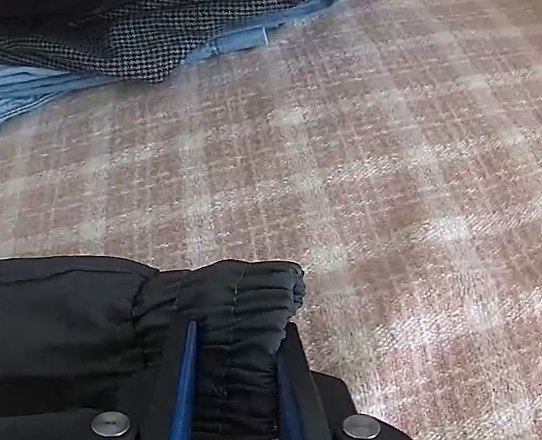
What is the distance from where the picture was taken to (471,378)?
5.85 inches

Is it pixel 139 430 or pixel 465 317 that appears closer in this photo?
pixel 139 430

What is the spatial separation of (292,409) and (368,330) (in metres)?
0.083

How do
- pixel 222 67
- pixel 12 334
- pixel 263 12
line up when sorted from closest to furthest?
pixel 12 334, pixel 263 12, pixel 222 67

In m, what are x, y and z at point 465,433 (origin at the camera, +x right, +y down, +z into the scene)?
(0.064, 0.069, 0.138)

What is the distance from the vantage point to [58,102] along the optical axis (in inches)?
10.24

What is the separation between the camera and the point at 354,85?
23.5 cm

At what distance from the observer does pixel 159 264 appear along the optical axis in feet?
0.621

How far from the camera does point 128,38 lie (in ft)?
0.757

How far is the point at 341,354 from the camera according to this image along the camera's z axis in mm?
158

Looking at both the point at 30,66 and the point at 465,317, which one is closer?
the point at 465,317

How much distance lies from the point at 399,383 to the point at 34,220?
0.174 meters

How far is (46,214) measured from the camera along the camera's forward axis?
0.212 metres

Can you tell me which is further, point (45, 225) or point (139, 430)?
point (45, 225)

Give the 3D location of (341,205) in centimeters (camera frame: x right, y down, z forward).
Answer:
(2.9, -0.6, 19.5)

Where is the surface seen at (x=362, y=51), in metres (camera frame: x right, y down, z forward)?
(0.051, -0.090, 0.249)

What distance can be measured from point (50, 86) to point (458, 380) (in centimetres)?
25.4

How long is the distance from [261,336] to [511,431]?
9.4 centimetres

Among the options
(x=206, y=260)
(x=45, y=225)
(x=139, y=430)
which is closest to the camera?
(x=139, y=430)

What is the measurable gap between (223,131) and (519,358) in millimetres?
163

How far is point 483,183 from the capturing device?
0.193m

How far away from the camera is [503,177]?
193mm

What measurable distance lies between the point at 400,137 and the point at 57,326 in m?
0.161
